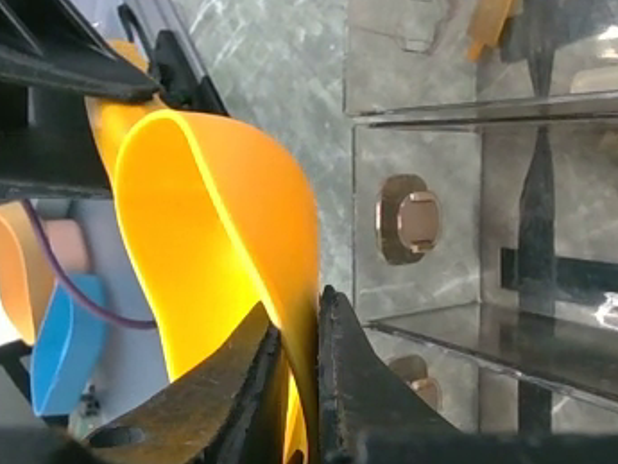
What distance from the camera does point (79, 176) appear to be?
0.247 metres

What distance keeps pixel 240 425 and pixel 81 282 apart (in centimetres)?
78.6

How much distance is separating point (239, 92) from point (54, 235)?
445mm

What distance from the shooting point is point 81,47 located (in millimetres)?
240

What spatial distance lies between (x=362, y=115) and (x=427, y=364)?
0.119m

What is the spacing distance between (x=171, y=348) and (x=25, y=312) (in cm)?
81.6

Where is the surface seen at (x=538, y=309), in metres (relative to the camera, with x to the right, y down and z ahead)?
(0.093, 0.031, 0.285)

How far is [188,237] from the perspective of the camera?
0.666 feet

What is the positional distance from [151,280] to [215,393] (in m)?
0.116

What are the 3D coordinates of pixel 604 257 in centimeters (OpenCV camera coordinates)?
(10.9, 0.9, 25.6)

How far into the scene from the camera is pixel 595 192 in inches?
10.13

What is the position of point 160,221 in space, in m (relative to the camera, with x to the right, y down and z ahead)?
(-0.042, -0.003, 0.203)

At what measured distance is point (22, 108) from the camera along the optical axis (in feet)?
0.908

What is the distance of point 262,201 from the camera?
0.484ft

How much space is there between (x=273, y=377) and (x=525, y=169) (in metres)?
0.212

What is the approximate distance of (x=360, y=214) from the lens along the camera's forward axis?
279 mm

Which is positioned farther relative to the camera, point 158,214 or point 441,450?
point 158,214

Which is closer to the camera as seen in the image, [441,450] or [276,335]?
[441,450]

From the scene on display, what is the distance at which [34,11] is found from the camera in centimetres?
25.3

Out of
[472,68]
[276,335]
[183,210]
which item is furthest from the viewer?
[472,68]

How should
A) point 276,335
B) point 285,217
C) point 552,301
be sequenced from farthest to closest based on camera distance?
point 552,301 → point 285,217 → point 276,335

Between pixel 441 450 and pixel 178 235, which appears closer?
pixel 441 450

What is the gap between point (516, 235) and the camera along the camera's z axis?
0.291 m
